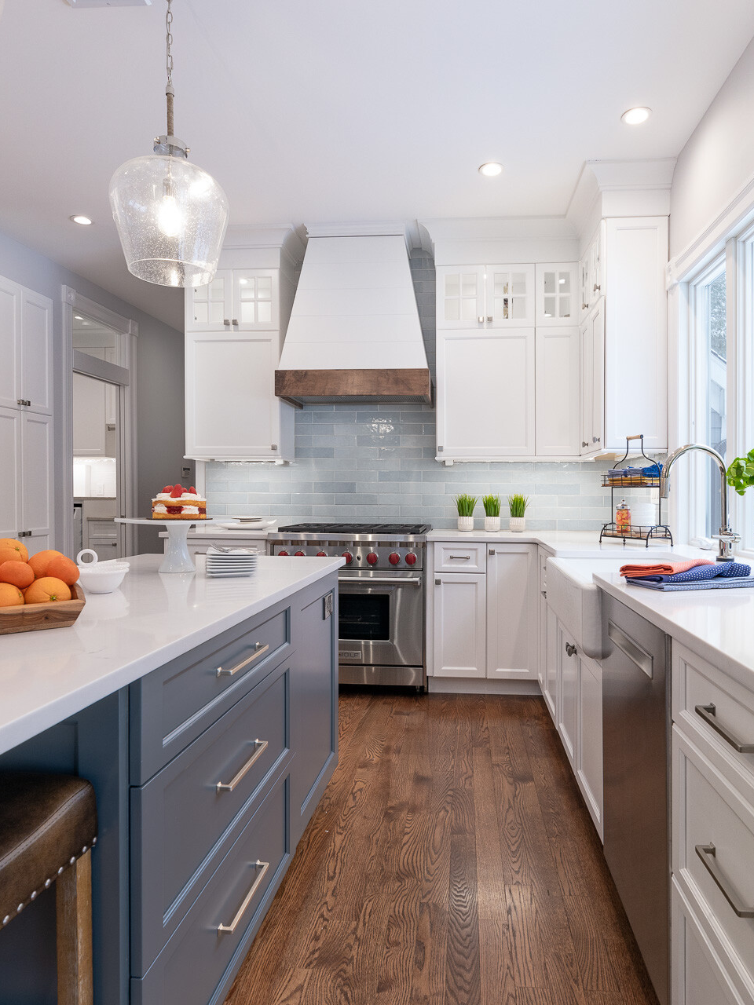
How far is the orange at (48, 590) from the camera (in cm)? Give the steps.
Endpoints: (24, 596), (72, 590)
Actual size ≈ 9.0 cm
Size in the image = √((72 − 24)² + (596 − 590)²) = 48 px
Focal length ≈ 650 px
Distance from the camera = focal length × actual size / size in the image = 650 × 9.0 / 48 = 121.9 cm
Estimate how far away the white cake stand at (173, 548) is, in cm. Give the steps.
Endpoints: (114, 519), (209, 521)
Actual size ≈ 29.3 cm
Size in the image = √((209 − 114)² + (521 − 519)²) = 95 px
Distance from the camera = focal length × actual size / size in the image = 650 × 29.3 / 95 = 200.5 cm
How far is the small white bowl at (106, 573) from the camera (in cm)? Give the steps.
Endpoints: (77, 564), (129, 565)
Actual size ≈ 12.4 cm
Size in the image = √((129 − 77)² + (565 − 564)²) = 52 px
Distance from the camera = focal length × actual size / size in the image = 650 × 12.4 / 52 = 155.0 cm
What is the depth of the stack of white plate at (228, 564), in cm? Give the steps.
Endpoints: (205, 563), (257, 562)
Actual size ≈ 15.3 cm
Size in the image = √((257 − 205)² + (563 − 562)²) = 52 px
Distance from the camera = focal length × actual size / size in the image = 650 × 15.3 / 52 = 191.2 cm
